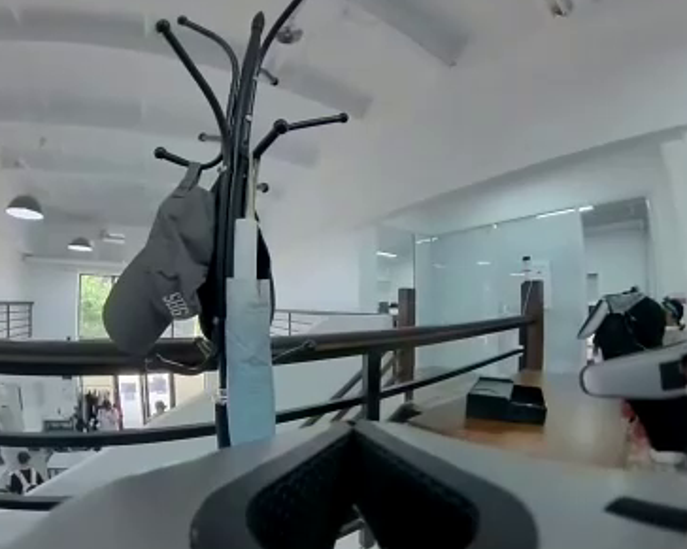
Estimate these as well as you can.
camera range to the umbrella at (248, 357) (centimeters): 35.1
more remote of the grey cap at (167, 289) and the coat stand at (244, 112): coat stand
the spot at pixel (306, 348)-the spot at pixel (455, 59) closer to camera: spot at pixel (306, 348)
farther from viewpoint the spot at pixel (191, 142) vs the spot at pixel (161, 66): spot at pixel (191, 142)
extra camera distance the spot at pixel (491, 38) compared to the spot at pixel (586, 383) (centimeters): 194.6
